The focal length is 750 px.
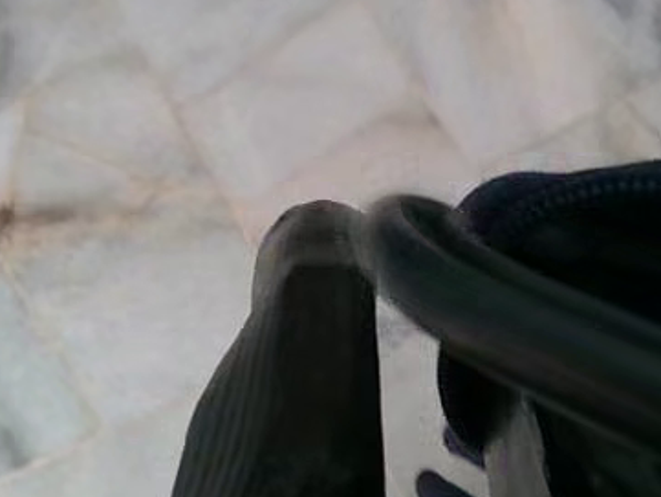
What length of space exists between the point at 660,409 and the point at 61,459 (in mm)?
748

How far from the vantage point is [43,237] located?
2.581 feet

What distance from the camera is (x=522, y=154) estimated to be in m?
0.779

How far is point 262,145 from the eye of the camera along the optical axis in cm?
79.1

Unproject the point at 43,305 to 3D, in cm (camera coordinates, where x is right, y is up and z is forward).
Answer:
(-29.1, -5.6, 77.1)

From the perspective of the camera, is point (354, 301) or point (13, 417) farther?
point (13, 417)

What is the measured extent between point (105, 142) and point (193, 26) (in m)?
0.161

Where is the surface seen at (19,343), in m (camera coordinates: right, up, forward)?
(-0.311, -0.094, 0.764)

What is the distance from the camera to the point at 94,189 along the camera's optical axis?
792mm

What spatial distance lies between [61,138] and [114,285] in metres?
0.175

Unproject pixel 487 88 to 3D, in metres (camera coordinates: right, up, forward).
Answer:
(0.174, 0.176, 0.796)

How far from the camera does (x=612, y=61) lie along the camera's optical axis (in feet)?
2.613

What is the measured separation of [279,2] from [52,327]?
424 millimetres

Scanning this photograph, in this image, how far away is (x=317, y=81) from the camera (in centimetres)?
80.4

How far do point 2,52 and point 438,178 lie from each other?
507 millimetres

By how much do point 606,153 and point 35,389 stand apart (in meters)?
0.634

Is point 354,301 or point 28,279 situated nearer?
point 354,301

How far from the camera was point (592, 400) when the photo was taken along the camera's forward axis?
0.239 ft

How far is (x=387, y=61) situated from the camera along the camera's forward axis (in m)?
0.806

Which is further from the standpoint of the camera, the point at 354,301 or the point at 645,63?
the point at 645,63

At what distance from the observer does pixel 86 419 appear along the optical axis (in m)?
0.744
